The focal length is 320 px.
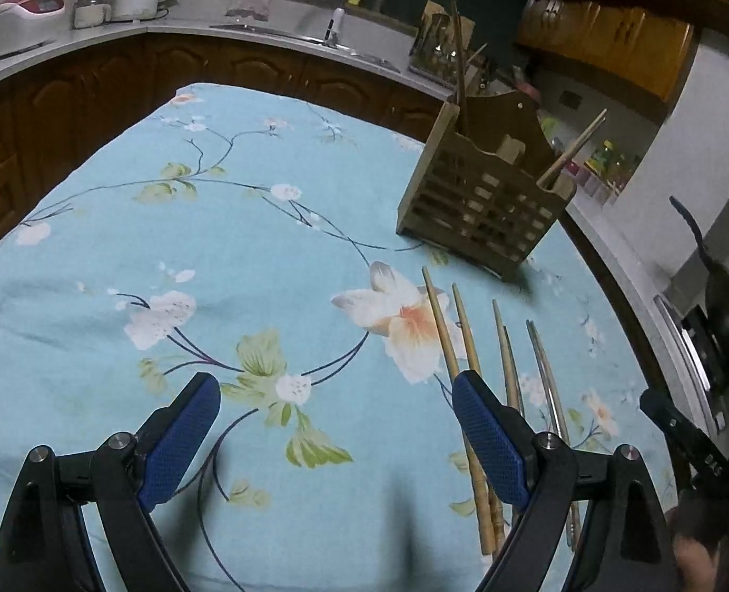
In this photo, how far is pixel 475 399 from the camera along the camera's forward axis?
0.323 ft

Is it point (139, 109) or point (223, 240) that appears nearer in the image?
point (223, 240)

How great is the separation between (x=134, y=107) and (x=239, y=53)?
0.519 meters

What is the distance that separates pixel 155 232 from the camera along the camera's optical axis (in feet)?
0.655

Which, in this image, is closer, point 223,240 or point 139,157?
point 223,240

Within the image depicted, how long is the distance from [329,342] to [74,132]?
118.1cm

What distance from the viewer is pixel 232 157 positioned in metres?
0.304

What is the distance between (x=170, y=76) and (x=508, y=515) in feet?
5.091

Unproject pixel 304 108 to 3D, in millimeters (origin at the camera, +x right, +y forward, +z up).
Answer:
(-96, 481, 320)

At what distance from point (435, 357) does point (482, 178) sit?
0.164 metres

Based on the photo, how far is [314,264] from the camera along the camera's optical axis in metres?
0.242

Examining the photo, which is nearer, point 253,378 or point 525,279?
point 253,378

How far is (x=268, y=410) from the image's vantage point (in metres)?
0.157

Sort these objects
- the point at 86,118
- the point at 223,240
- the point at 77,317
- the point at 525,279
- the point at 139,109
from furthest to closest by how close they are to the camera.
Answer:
the point at 139,109
the point at 86,118
the point at 525,279
the point at 223,240
the point at 77,317

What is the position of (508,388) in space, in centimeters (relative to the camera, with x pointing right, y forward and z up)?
(11.5, 23.3, -7.3)

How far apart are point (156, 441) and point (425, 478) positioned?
0.148 m

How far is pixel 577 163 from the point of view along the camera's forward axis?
46.41 inches

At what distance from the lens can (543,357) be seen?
280 millimetres

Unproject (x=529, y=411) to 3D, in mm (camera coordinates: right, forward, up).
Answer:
(135, 227, -93)

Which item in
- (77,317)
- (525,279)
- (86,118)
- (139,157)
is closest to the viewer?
(77,317)

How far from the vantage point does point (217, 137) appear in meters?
0.325

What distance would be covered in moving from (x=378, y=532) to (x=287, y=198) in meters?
0.274

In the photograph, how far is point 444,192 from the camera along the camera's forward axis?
0.284 meters
